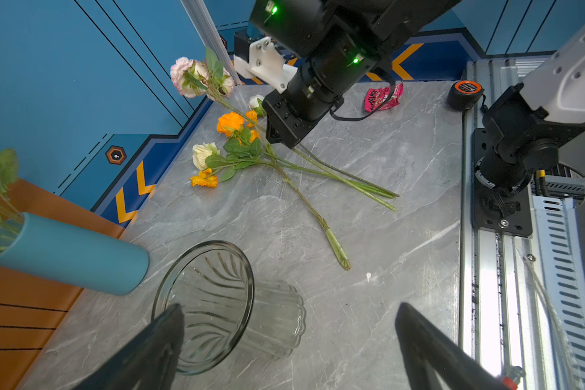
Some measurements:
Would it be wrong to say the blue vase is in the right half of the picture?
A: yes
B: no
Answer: A
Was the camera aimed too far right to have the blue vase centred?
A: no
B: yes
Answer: B
